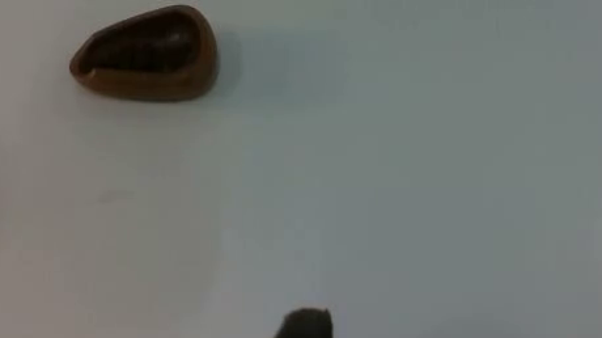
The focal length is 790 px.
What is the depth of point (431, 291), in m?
0.44
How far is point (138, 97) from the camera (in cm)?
52.6
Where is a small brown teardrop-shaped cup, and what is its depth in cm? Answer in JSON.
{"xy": [156, 55], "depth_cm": 53.5}
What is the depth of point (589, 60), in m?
0.55
